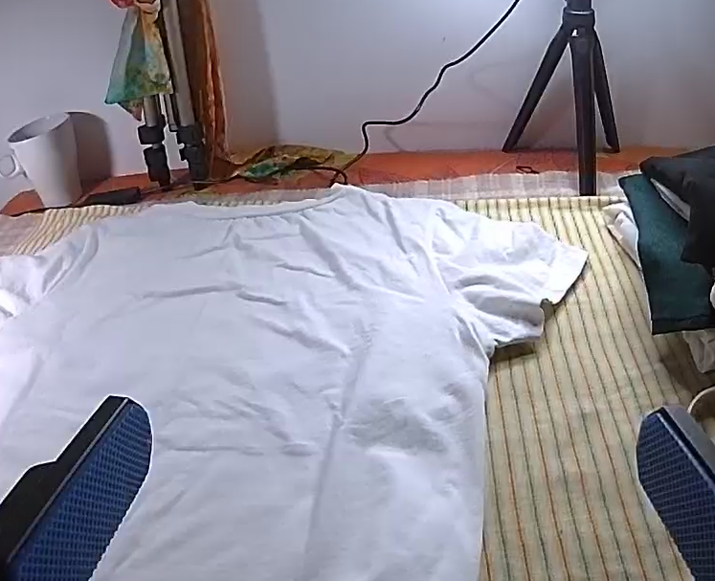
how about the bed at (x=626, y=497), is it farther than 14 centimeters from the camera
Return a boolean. true
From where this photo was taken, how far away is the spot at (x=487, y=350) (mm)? About 355 millimeters.
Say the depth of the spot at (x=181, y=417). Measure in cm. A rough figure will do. It's about 35 centimeters away.
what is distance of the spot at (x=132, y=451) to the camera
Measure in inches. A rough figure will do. The depth is 4 inches.
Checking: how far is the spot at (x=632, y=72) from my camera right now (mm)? Close to 550 millimeters.
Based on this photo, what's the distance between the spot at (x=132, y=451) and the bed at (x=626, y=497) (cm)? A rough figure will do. Just about 26 centimeters.
